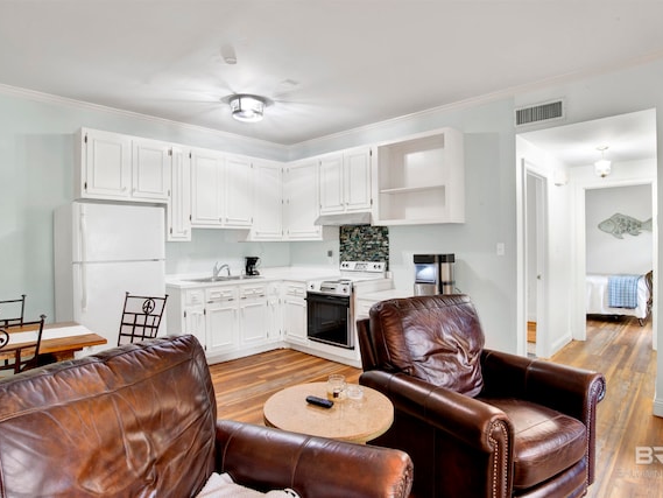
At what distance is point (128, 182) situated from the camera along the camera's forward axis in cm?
404

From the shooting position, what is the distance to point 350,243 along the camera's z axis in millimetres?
5133

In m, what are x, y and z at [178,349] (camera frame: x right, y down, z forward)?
(-0.58, 0.38, 1.56)

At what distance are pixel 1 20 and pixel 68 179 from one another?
168cm

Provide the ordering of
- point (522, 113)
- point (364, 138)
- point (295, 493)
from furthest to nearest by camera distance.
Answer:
1. point (364, 138)
2. point (522, 113)
3. point (295, 493)

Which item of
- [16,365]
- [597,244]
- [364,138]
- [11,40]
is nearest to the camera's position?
[16,365]

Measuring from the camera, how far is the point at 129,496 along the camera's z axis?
1.19 metres

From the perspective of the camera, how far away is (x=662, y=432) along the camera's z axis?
277 centimetres

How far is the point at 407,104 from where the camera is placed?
13.4ft

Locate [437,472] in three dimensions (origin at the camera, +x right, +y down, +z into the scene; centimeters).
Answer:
(48, 101, 181)

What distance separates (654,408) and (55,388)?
3.86m

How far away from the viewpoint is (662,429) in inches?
110

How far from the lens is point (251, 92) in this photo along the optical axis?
3720 mm

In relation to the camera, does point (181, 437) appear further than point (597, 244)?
No

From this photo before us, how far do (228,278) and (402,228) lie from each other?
2.20 m

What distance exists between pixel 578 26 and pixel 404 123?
2074 millimetres

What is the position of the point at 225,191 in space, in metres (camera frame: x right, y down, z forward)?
(-1.25, -0.68, 4.82)

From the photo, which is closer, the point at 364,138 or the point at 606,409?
the point at 606,409

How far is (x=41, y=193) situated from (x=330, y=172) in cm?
291

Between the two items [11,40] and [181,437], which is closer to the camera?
[181,437]

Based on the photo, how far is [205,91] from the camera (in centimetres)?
370

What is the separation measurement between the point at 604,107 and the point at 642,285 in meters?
4.39

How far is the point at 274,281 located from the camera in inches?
196
